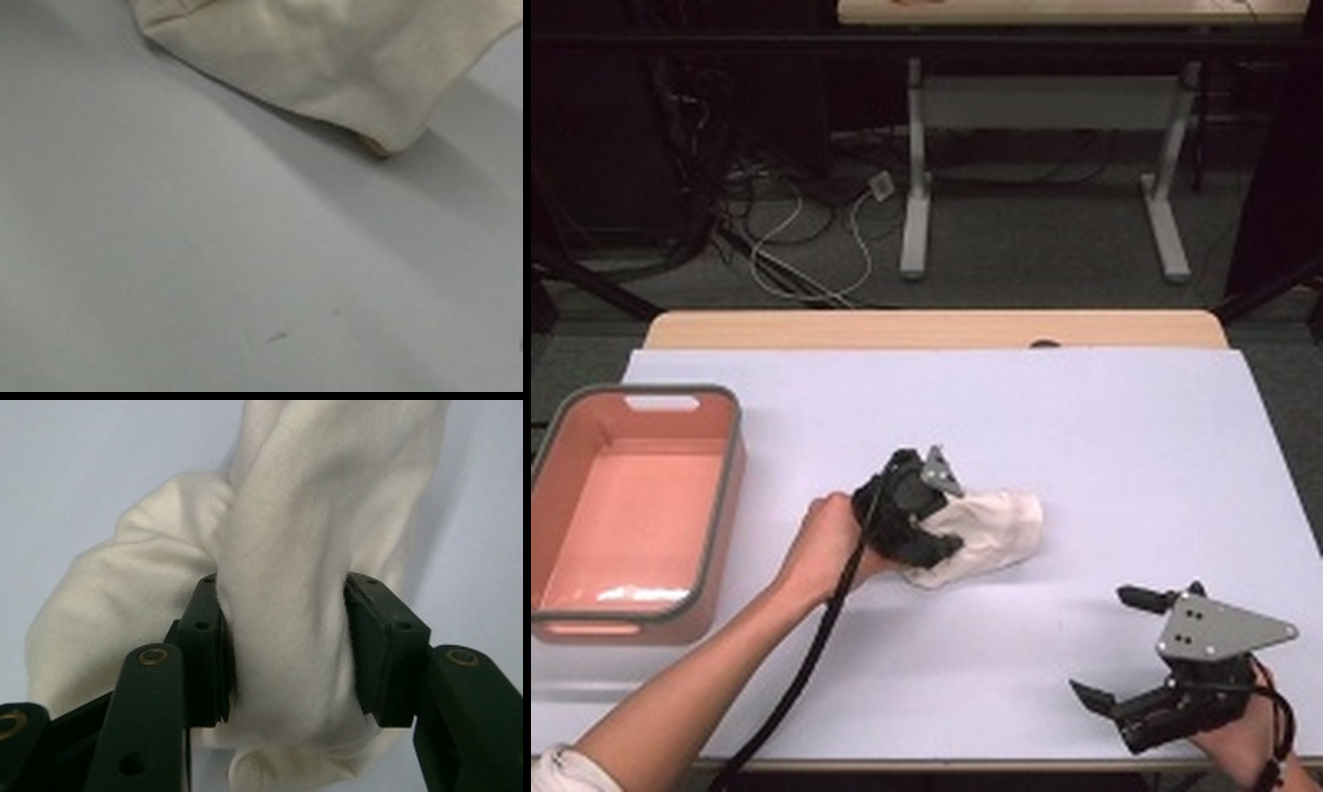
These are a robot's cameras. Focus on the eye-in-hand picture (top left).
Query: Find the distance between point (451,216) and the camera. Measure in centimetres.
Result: 23cm
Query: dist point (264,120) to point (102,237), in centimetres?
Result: 8cm
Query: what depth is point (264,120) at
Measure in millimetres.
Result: 244mm
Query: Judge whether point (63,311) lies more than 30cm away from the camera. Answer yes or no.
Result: no
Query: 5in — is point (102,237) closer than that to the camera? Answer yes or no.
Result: no
